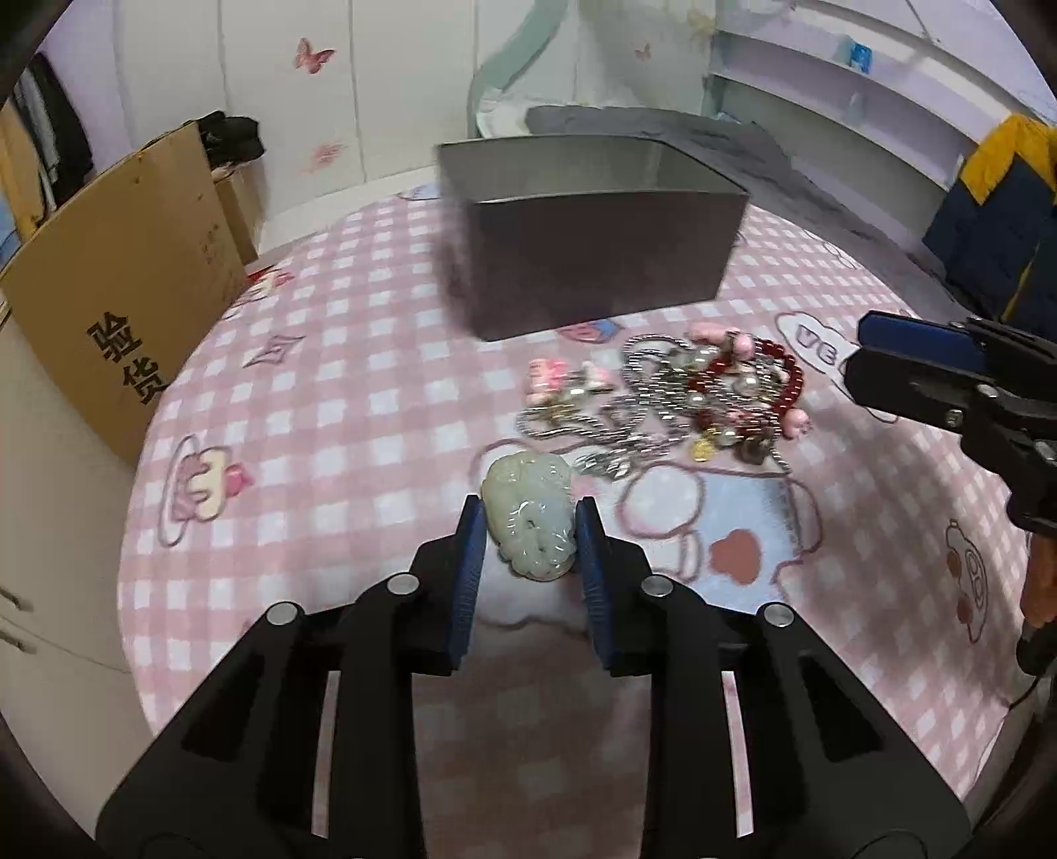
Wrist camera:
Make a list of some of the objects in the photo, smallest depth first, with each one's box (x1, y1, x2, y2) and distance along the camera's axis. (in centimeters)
- gray open box: [437, 135, 748, 340]; 14.6 cm
- brown cardboard box: [213, 165, 263, 265]; 69.8 cm
- gray cloth: [526, 106, 968, 322]; 108.8 cm

